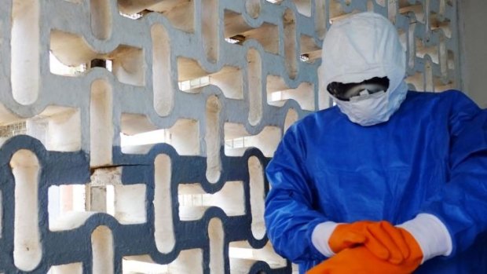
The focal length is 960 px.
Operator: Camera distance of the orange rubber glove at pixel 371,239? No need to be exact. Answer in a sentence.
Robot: The estimated depth of the orange rubber glove at pixel 371,239 from the camera is 2.4 meters.
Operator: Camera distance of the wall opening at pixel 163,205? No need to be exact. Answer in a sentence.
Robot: The estimated depth of the wall opening at pixel 163,205 from the camera is 2.7 meters.
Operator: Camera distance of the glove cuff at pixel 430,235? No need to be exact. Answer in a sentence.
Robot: The estimated depth of the glove cuff at pixel 430,235 from the camera is 2.4 meters.
